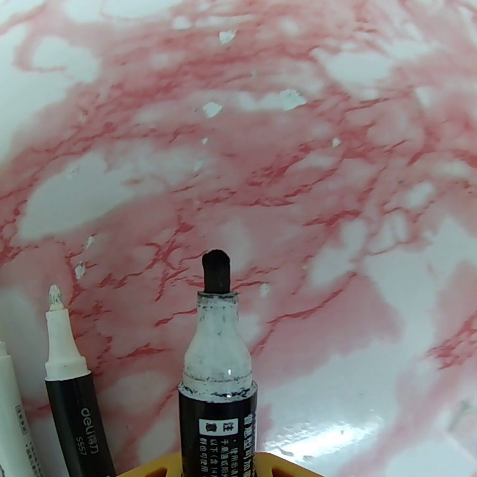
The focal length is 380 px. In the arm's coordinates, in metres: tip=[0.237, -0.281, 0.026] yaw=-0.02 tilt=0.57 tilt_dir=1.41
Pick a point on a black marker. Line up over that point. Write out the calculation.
Black marker: pixel (216, 409)
Where the gripper would land: (199, 456)
Gap right in the image: about 0.000 m
Gap up in the image: about 0.021 m
Image right, in the arm's axes = (cos(yaw), sin(yaw)) = (cos(-0.02), sin(-0.02)) = (1.000, -0.020)
Image up, in the arm's axes = (-sin(yaw), cos(yaw)) = (0.020, 1.000)
Move = gap right * image right + gap up * image up = 0.000 * (1.000, -0.020) + 0.021 * (0.020, 1.000) = (0.000, 0.021) m
Goal = tip + move = (0.237, -0.281) + (0.000, 0.021) = (0.237, -0.260) m
Distance to move = sqrt(0.000^2 + 0.021^2) = 0.021 m
Lined up to begin with (within 0.02 m)? 0.021 >= 0.02, so no
